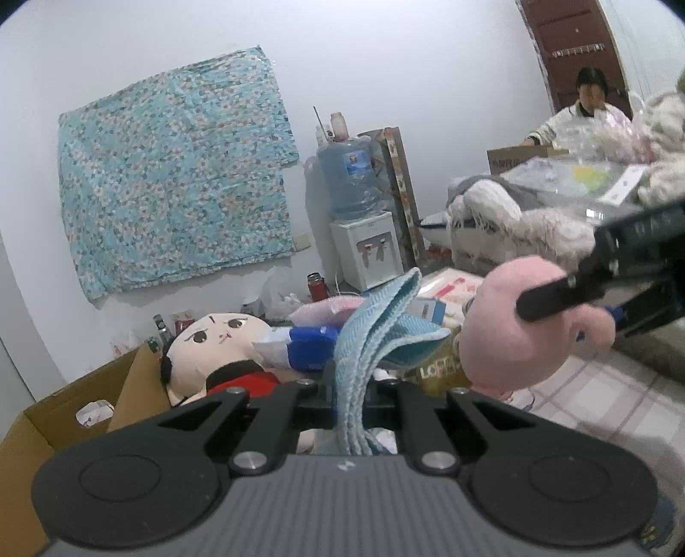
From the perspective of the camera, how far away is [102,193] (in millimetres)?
1217

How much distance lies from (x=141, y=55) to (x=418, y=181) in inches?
68.66

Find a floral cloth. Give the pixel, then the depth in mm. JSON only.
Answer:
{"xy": [171, 171], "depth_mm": 1325}

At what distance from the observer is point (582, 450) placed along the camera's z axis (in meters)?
0.05

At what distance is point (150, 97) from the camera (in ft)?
3.89

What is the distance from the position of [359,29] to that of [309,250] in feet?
4.36

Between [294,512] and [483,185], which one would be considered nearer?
[294,512]

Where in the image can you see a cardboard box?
(51, 424)

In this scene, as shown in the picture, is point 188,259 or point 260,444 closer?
point 260,444

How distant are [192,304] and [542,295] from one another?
65.42 inches

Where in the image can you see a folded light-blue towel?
[376, 334]

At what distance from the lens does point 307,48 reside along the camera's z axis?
1.36m

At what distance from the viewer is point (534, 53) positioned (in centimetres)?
167.3

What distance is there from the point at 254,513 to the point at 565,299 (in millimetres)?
188

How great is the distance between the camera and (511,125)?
5.791 ft

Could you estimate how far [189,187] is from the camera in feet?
4.52

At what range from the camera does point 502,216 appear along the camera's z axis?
44.9 centimetres

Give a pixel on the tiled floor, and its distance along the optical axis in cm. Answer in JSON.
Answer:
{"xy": [599, 397], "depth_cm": 23.7}

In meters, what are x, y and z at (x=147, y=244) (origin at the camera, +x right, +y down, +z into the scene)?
(-0.980, -0.195, 1.370)

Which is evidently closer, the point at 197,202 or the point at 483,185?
the point at 483,185

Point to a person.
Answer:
(581,115)

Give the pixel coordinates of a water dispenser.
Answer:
(364,223)

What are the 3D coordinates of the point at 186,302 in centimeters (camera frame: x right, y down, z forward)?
(-82.6, 9.9, 153.8)
